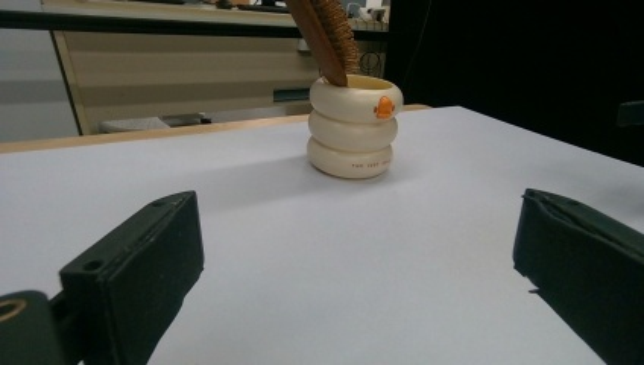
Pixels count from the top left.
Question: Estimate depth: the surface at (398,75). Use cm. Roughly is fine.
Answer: Approximately 155cm.

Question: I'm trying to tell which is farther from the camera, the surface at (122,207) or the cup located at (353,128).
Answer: The cup located at (353,128) is further away.

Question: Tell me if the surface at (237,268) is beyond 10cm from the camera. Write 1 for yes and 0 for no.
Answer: 1

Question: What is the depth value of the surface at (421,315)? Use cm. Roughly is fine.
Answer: 21cm, roughly.

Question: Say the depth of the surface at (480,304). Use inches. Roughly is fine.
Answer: Somewhere near 9in.

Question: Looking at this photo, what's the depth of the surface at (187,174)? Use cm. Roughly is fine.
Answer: Roughly 35cm.

